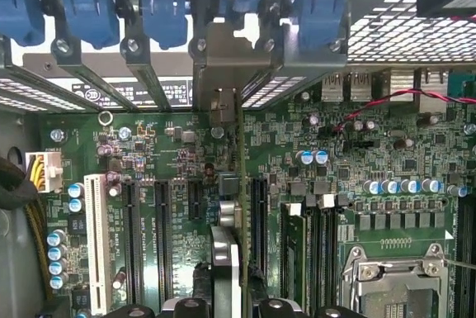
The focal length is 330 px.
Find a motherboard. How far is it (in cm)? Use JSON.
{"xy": [352, 209], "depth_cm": 21.6}
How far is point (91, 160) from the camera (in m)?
0.20
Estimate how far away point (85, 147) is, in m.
0.20
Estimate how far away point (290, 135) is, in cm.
21.0
